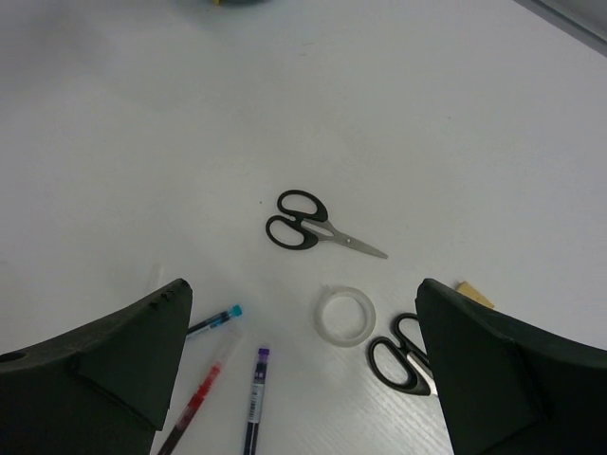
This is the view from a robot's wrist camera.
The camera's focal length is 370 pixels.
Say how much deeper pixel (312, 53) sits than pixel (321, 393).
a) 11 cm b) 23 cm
a) 11 cm

